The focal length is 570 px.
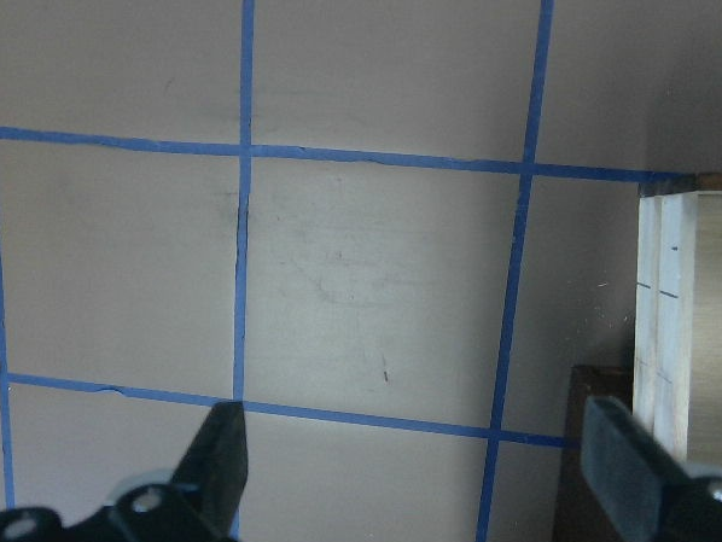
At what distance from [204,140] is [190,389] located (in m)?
0.234

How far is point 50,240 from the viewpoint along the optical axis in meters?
0.535

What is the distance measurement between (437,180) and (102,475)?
0.443 m

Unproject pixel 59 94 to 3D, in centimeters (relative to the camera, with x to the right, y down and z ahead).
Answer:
(-26.9, -15.7, 50.8)

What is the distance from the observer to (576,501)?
454mm

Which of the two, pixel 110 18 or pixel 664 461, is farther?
pixel 110 18

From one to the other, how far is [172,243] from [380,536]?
1.123ft

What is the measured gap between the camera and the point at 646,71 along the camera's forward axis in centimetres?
44.0

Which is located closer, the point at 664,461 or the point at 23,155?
the point at 664,461

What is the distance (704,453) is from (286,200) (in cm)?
36.6

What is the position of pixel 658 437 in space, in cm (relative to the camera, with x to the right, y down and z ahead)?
(17.7, 9.9, 33.1)

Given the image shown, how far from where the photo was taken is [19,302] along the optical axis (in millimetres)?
551

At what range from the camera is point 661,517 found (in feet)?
0.334

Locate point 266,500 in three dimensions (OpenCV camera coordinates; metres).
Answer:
(-0.093, 0.225, 0.556)

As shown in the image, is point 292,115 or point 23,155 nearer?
point 292,115

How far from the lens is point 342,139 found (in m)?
0.482

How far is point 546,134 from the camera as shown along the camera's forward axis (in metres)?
0.458

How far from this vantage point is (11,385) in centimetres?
57.0

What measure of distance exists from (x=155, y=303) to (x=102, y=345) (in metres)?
0.072

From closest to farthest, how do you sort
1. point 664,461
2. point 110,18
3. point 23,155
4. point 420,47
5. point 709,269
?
point 664,461 < point 709,269 < point 420,47 < point 110,18 < point 23,155

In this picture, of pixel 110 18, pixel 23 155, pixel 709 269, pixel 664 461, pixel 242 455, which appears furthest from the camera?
pixel 23 155

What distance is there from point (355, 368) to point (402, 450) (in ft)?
0.295

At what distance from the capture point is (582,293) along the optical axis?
1.568ft
